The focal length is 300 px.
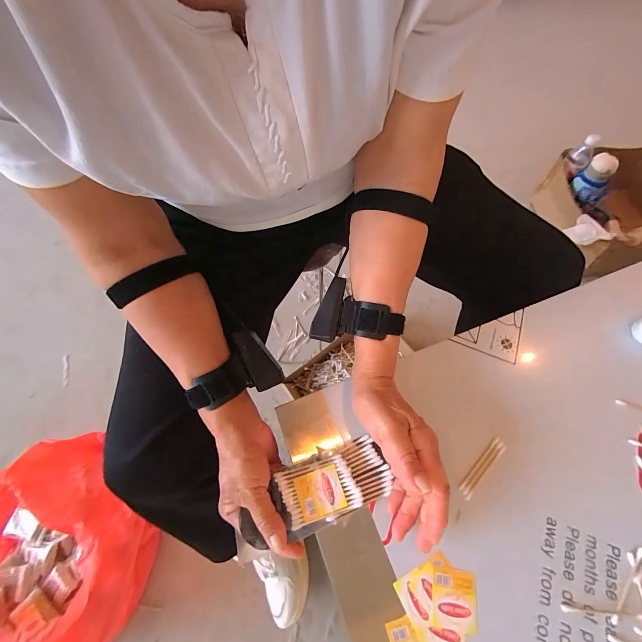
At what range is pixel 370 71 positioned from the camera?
0.622ft

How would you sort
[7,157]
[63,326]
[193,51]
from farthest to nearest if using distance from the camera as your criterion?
[63,326] > [7,157] > [193,51]

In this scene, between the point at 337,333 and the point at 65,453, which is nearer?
the point at 337,333

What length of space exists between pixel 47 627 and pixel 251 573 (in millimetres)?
354

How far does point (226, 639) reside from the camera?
60.4cm

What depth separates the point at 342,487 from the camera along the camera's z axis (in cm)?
30.1

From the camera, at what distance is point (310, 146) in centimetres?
22.0

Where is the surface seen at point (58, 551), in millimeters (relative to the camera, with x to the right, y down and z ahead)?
(-515, 452, 592)

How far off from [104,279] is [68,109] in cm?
14.6

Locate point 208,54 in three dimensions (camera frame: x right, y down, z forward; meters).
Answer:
(-0.065, -0.154, 0.174)

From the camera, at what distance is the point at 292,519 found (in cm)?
29.0

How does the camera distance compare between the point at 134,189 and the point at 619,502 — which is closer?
the point at 134,189

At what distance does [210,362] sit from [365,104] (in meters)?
0.254

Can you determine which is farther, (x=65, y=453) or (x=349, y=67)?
(x=65, y=453)

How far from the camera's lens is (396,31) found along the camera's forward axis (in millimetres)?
175

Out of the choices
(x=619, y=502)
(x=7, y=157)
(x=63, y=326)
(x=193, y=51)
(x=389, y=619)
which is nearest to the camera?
(x=193, y=51)

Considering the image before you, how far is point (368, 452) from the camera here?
322 mm

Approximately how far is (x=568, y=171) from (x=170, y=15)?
1189 mm

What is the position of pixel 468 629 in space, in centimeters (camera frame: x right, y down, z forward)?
(12.8, 26.7, 26.1)

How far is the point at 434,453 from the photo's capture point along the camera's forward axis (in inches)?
10.14

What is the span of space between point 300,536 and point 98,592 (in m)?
0.520

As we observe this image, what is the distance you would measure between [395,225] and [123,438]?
0.377 meters

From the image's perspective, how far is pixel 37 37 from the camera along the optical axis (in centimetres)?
13.7
